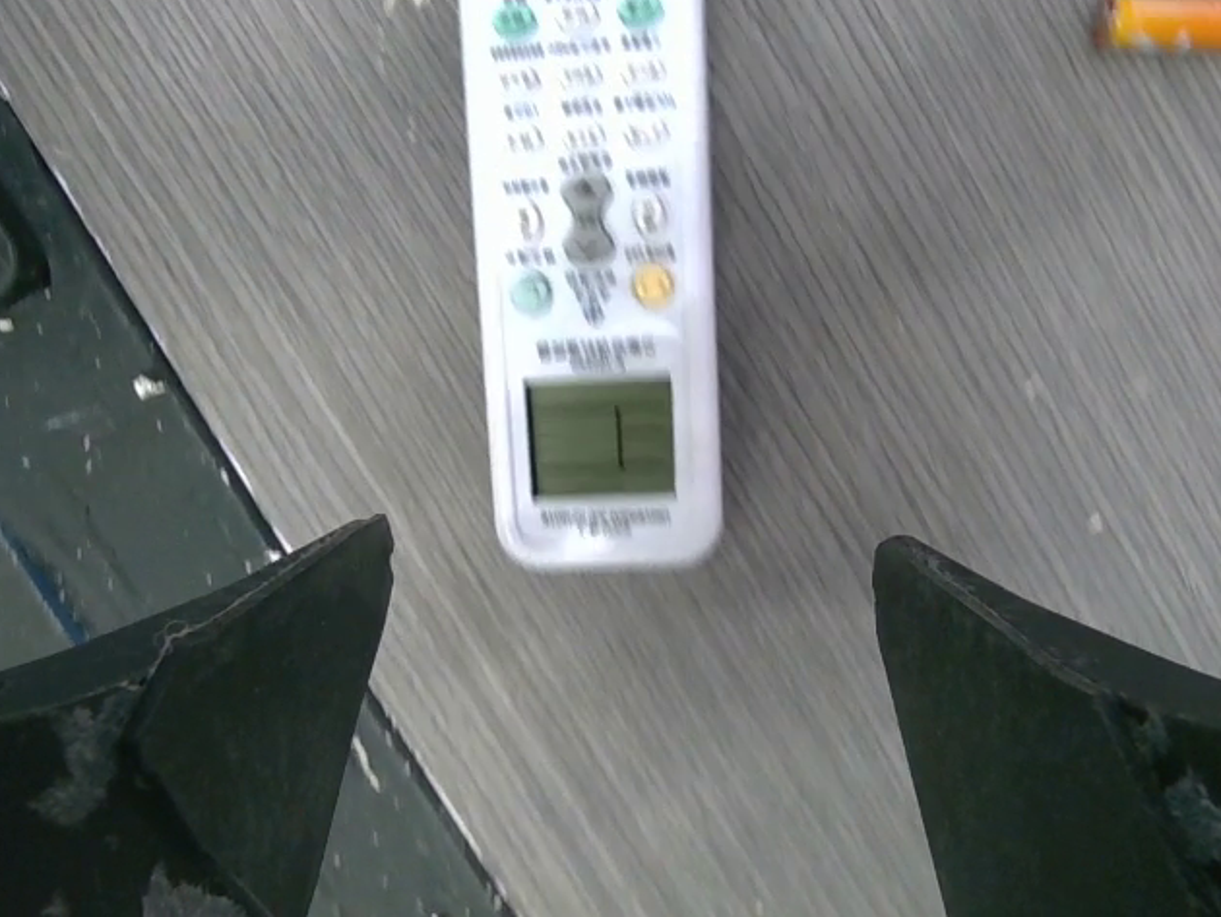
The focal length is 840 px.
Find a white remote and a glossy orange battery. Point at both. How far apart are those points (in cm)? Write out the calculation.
White remote: at (586, 68), depth ≈ 16.3 cm
Glossy orange battery: at (1185, 26), depth ≈ 16.5 cm
Difference in the image plane ≈ 12.0 cm
Depth difference = 16.5 - 16.3 = 0.2 cm
Total distance = sqrt(difference in the image plane^2 + depth difference^2) = sqrt(12.0^2 + 0.2^2) = 12.0 cm
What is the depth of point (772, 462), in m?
0.194
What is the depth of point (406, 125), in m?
0.192
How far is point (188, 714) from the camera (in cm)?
8.5
